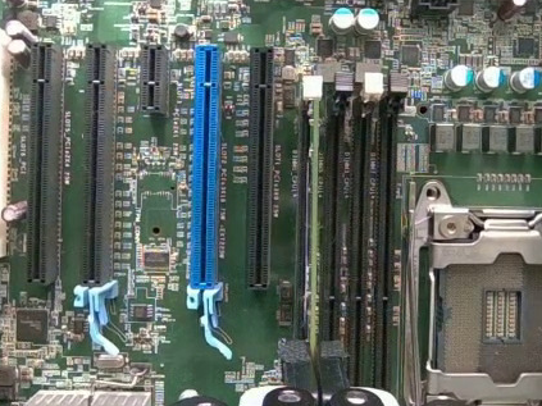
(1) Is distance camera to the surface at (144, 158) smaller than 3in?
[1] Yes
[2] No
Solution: [2] No
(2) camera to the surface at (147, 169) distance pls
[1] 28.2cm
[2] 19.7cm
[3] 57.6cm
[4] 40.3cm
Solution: [2] 19.7cm
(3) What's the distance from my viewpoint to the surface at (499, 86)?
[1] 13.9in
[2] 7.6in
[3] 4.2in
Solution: [2] 7.6in
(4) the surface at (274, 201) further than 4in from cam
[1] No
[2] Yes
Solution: [2] Yes
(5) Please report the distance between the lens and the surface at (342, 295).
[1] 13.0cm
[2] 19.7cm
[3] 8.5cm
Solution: [2] 19.7cm
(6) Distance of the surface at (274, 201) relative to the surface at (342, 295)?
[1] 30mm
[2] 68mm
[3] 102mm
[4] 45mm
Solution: [4] 45mm
